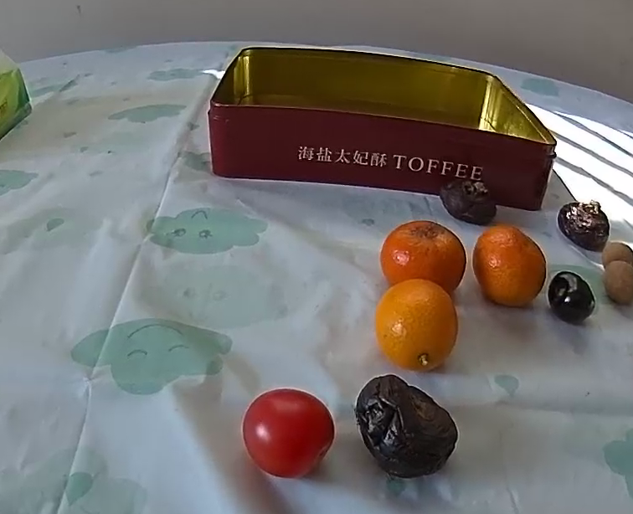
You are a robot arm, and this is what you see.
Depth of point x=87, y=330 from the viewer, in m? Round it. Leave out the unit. 0.22
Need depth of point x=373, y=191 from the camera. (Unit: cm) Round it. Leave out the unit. 33
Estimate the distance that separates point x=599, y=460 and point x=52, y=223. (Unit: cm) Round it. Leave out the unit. 32
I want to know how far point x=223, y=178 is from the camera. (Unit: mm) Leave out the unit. 338
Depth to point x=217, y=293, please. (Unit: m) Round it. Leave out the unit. 0.24
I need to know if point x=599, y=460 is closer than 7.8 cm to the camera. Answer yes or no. no
